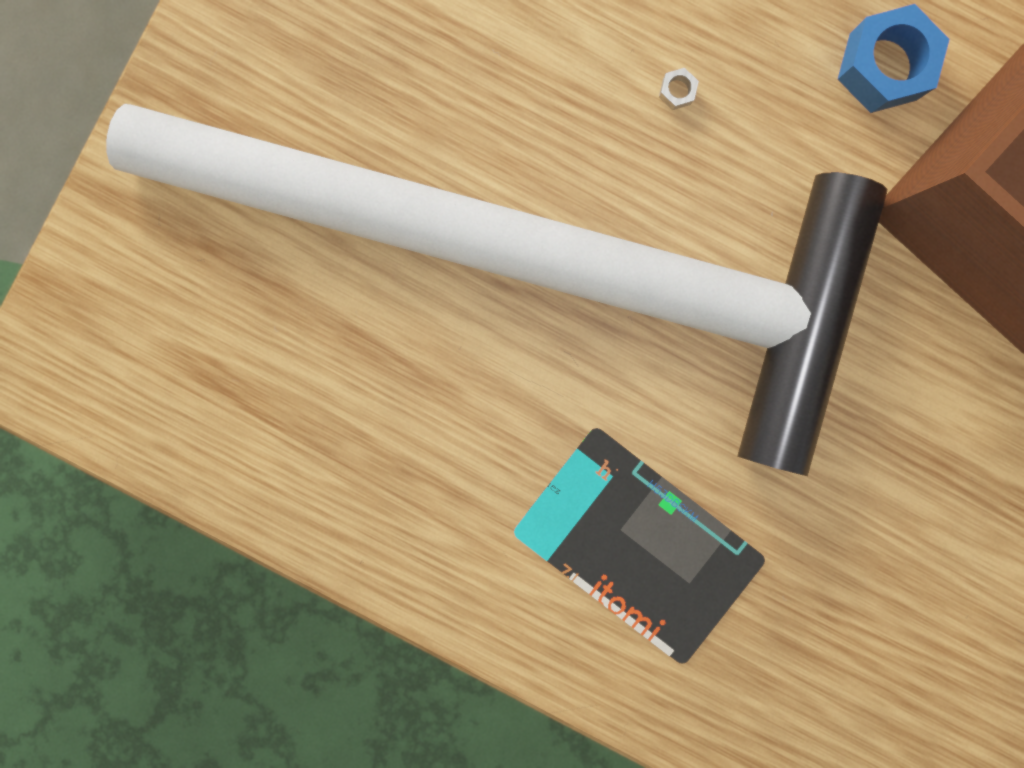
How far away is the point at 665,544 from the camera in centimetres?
35.7

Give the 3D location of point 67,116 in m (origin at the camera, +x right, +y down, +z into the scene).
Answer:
(-0.381, -0.229, 0.779)

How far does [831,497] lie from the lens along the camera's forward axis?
357 mm

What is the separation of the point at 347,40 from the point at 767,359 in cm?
20.3

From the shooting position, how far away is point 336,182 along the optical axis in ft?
1.08

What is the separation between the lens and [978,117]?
322 millimetres

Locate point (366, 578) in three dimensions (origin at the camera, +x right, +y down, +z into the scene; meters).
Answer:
(-0.057, 0.076, 0.358)

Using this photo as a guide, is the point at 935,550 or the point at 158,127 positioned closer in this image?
the point at 158,127

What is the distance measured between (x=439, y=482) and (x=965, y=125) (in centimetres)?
23.6

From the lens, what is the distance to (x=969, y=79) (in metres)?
0.35

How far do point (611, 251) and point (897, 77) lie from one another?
0.14 metres

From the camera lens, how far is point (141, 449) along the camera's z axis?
1.170 feet

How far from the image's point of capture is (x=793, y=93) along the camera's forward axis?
0.35 m

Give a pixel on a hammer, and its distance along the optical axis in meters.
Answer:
[563,256], 0.330 meters

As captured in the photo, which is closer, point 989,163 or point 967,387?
point 989,163

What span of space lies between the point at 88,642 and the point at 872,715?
3.260ft

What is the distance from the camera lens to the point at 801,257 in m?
0.34

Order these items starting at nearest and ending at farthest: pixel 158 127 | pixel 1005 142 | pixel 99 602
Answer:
1. pixel 1005 142
2. pixel 158 127
3. pixel 99 602
